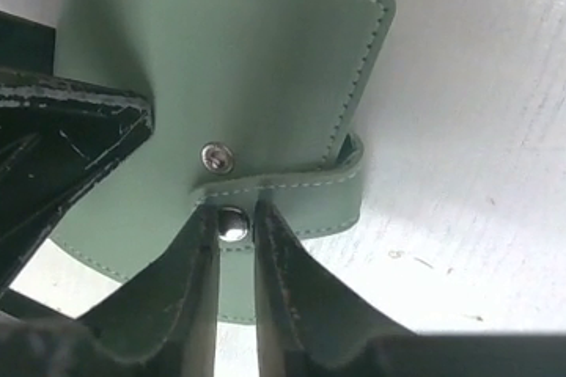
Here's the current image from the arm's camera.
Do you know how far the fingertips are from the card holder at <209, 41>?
1.6 inches, roughly.
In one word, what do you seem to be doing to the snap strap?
Unfastening
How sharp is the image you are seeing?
Slightly soft and grainy.
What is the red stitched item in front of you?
It's green, not red; it looks like a leather-like holder.
